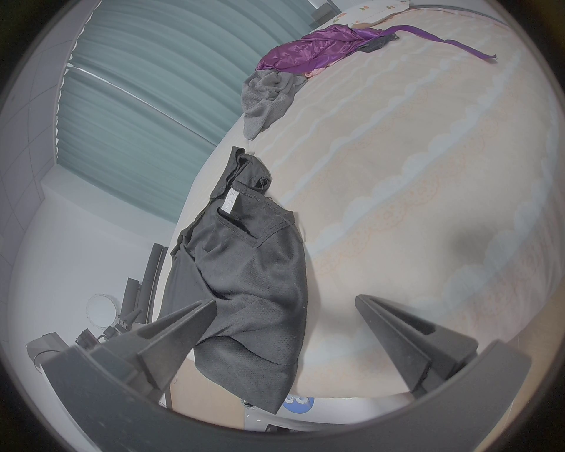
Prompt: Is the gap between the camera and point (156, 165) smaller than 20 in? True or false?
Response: false

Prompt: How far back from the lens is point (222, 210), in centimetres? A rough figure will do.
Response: Close to 20 cm.

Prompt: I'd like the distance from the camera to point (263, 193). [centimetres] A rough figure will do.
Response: It's 22 cm away.

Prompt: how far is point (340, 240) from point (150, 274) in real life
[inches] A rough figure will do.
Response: About 100 in.

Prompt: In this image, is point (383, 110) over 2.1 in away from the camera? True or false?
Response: true

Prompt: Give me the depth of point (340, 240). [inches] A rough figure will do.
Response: Estimated at 4 in.

